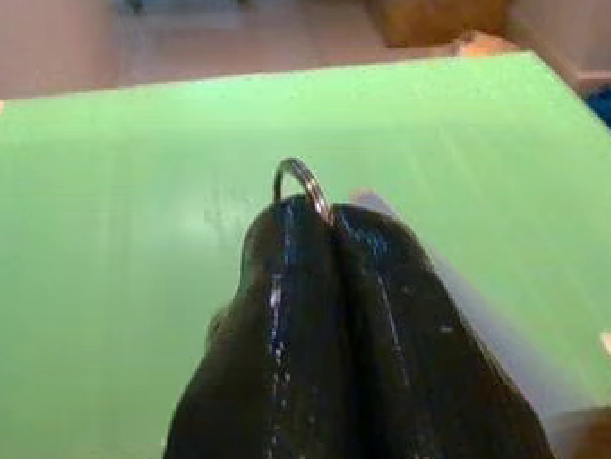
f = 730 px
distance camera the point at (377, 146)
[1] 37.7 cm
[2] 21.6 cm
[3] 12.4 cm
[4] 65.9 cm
[4] 65.9 cm
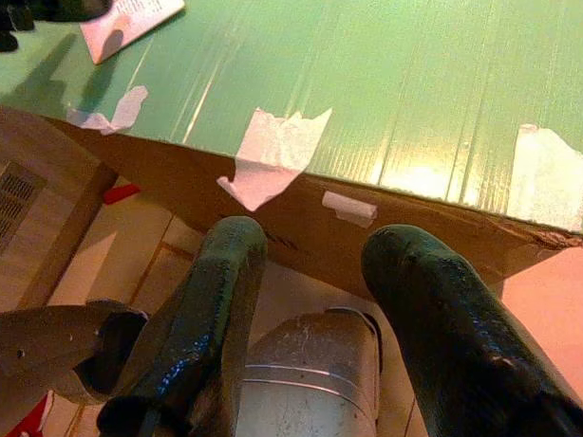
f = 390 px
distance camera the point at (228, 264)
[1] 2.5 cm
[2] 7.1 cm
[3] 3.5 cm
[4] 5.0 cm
[2] 7.1 cm
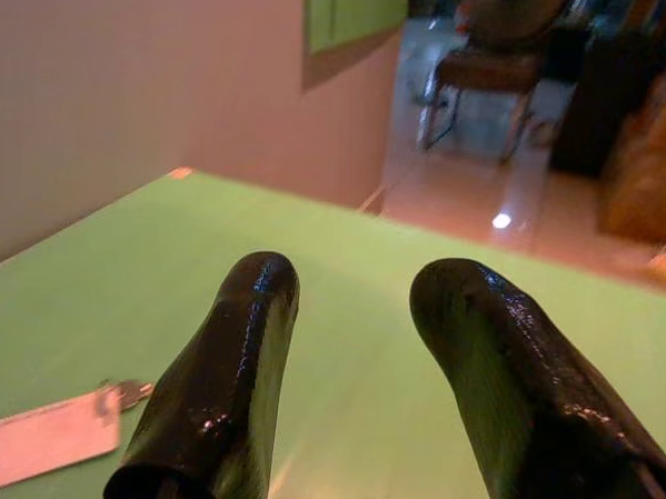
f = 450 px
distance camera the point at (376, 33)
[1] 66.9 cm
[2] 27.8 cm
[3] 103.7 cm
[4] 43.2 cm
[3] 103.7 cm
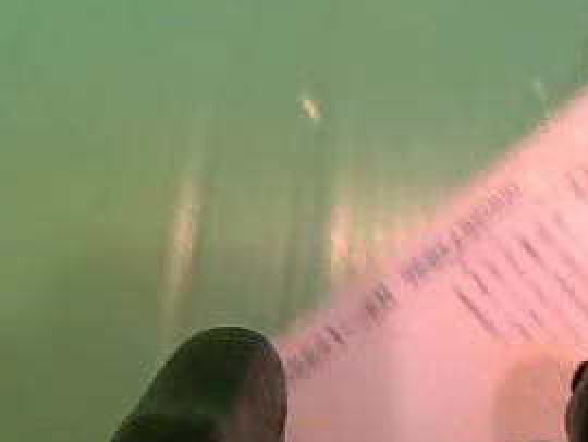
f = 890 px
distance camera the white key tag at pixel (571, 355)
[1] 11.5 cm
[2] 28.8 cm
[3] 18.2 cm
[1] 11.5 cm
